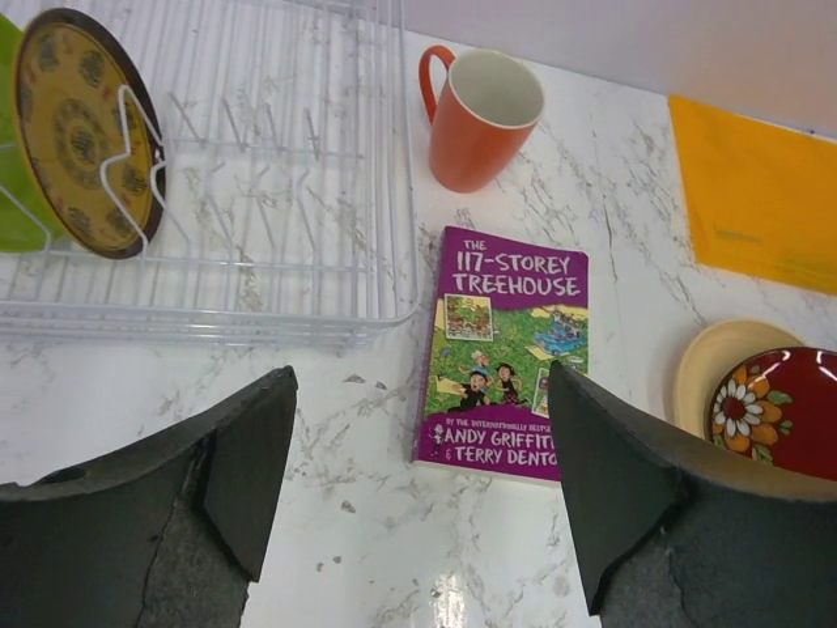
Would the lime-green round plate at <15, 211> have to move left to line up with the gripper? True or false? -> false
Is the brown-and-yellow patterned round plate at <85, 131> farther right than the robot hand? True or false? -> false
